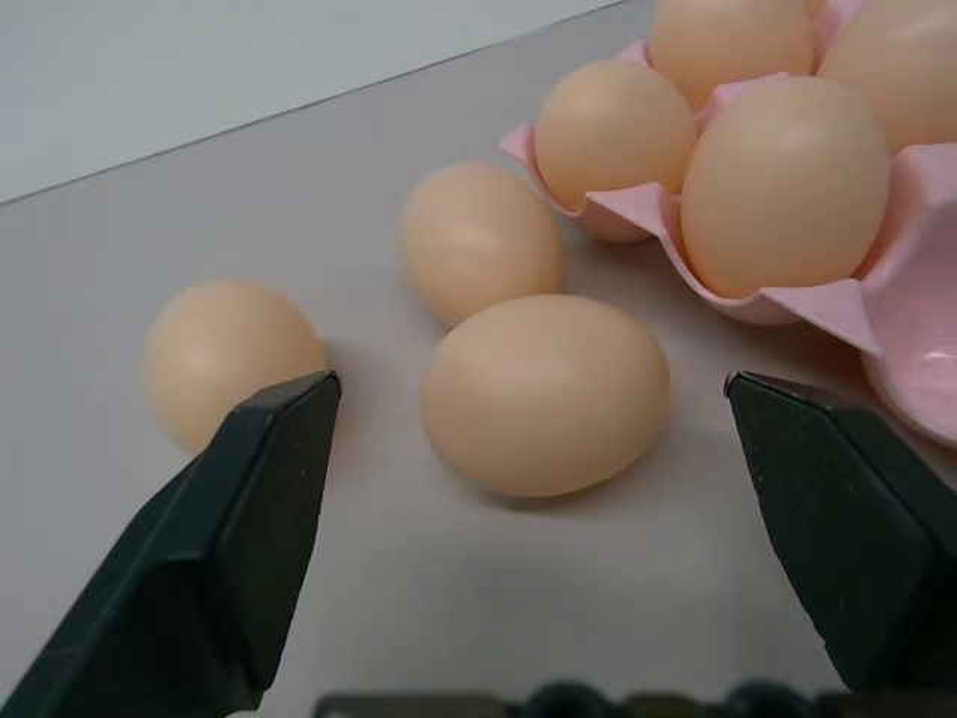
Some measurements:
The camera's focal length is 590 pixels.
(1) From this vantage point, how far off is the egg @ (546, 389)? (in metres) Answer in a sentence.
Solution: Looking through the camera, the egg @ (546, 389) is about 0.10 m away.
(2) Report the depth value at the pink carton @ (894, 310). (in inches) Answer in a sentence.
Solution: From the lens, the pink carton @ (894, 310) is about 4 in away.
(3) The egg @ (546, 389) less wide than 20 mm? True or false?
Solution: false
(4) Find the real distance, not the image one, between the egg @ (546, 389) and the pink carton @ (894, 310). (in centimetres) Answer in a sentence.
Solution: From the egg @ (546, 389) to the pink carton @ (894, 310) it is 7 cm.
